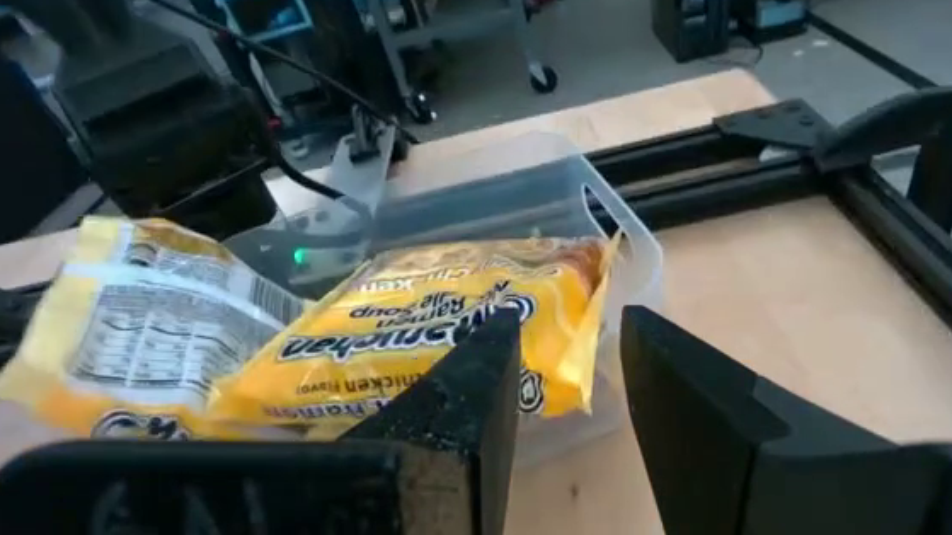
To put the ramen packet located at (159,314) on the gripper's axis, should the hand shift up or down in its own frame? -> The gripper should go down.
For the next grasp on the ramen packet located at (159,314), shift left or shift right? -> My answer: left.
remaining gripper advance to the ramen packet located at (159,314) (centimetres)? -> Approx. 8.0 cm.
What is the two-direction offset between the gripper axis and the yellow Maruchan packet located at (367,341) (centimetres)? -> Go 5.9 cm left and 4.1 cm down.
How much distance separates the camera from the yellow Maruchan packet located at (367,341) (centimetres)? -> That's 18.1 cm.
